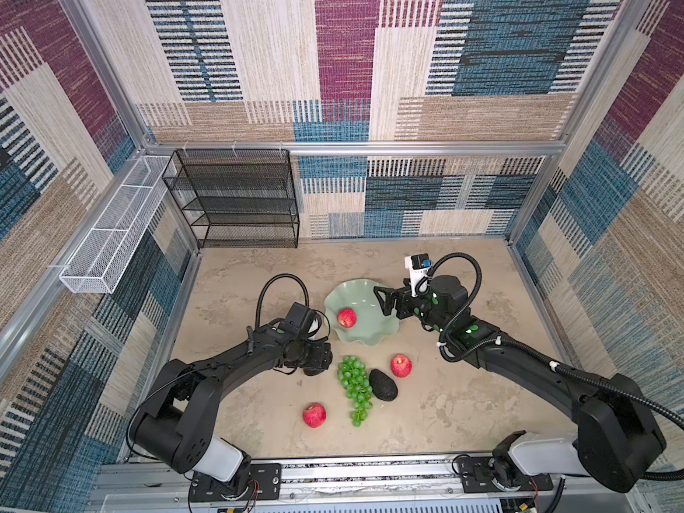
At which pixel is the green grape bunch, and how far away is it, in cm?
(353, 375), 86.8 cm
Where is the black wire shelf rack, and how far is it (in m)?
(230, 198), 1.125 m
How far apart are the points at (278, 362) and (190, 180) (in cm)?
68.6
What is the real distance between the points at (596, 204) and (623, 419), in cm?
60.9
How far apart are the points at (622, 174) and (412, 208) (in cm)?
56.9
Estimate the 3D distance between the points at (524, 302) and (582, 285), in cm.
17.2
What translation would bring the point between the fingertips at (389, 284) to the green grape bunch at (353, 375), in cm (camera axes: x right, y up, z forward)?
-9.0, -23.9, 3.8
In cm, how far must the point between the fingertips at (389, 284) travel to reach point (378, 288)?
6.1
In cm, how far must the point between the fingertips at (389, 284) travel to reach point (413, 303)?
11.4
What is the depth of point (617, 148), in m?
0.788
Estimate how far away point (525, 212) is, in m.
1.165
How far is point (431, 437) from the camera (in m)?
0.808
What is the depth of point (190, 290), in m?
1.108
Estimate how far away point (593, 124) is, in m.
0.866
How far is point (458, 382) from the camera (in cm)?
88.8
